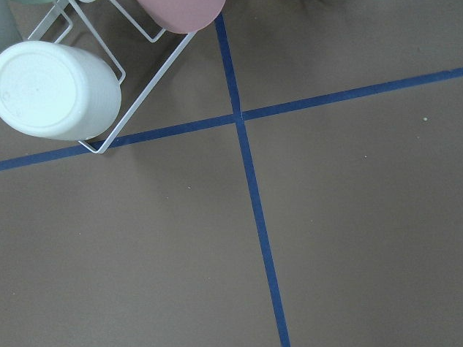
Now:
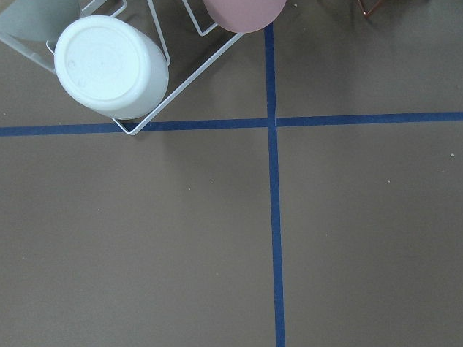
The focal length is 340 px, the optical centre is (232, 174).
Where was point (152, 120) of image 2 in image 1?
[118, 134]
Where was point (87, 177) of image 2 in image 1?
[63, 203]
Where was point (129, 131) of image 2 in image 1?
[96, 150]
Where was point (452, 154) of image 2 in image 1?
[425, 118]
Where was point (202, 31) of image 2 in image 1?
[152, 37]
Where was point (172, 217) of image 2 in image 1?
[155, 228]
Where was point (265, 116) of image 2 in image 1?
[231, 112]
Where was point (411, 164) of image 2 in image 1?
[385, 135]
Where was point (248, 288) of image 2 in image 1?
[243, 286]
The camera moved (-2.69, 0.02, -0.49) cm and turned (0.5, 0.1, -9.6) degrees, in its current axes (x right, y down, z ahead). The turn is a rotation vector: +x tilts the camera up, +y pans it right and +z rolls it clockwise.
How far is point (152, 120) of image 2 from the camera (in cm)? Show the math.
Match in image 1: (118, 134)
Lens distortion: small
With the camera's turn undone = (118, 134) rotated by (-0.5, -0.1, 9.6) degrees = (125, 118)
Parallax in x = 125 - 152 = -27 px
Pixels from centre = 125 - 232 = -107 px
Depth = (focal length · move right - pixels from centre · move ahead) / parallax = (340 · (-2.69) - (-107) · (-0.49)) / (-27) = (-914.6 - 52.43) / (-27) = -967.03 / (-27) = 35.8 cm
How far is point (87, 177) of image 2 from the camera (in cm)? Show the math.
Match in image 1: (63, 203)
Lens distortion: small
With the camera's turn undone = (63, 203) rotated by (-0.5, -0.1, 9.6) degrees = (59, 177)
Parallax in x = 59 - 87 = -28 px
Pixels from centre = 59 - 232 = -173 px
Depth = (focal length · move right - pixels from centre · move ahead) / parallax = (340 · (-2.69) - (-173) · (-0.49)) / (-28) = (-914.6 - 84.77) / (-28) = -999.37 / (-28) = 35.7 cm
